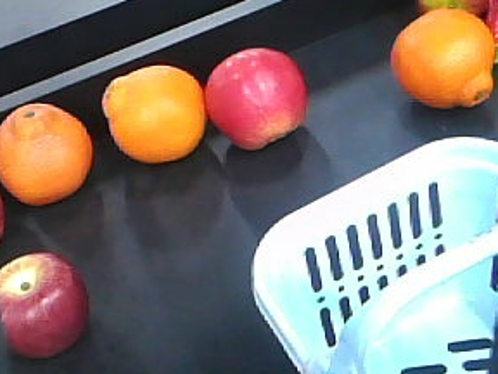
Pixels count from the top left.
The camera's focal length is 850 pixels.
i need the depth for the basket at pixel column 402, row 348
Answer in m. 0.634 metres
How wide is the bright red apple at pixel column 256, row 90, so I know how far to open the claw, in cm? 9.3 centimetres
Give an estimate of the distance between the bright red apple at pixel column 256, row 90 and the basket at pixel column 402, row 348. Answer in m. 0.257 metres
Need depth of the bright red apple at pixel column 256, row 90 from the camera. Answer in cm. 75.8 centimetres
